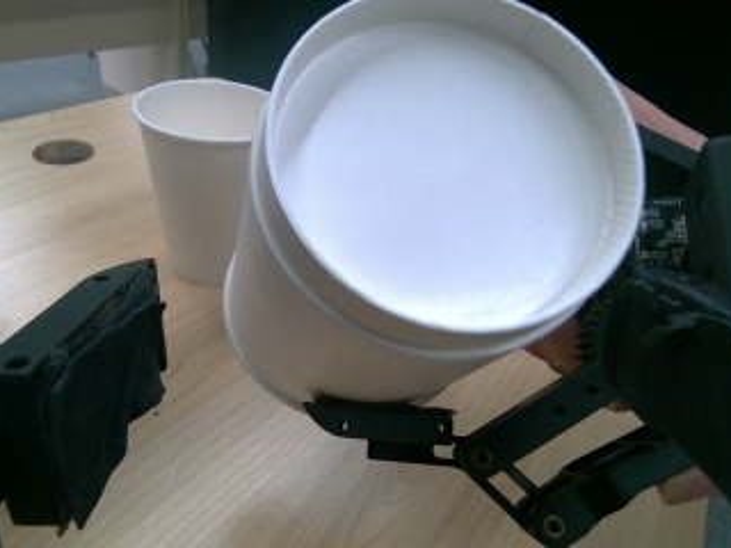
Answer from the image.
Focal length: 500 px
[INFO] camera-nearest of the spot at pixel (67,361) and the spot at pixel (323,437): the spot at pixel (67,361)
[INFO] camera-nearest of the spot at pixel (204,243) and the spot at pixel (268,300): the spot at pixel (268,300)
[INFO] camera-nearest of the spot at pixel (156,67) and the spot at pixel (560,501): the spot at pixel (560,501)
